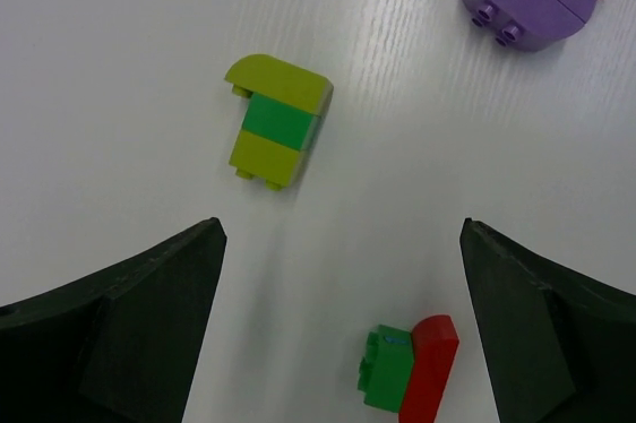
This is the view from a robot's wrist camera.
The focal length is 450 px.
A crop window is centered on the yellow-green brick at (x=269, y=76). To re-center it on the green brick at (x=385, y=369), which way should it slide, left or right?

right

Sweeping your eyes right to left across the picture, which one do you see second, the yellow-green brick at (x=269, y=76) or the green brick at (x=385, y=369)?

the yellow-green brick

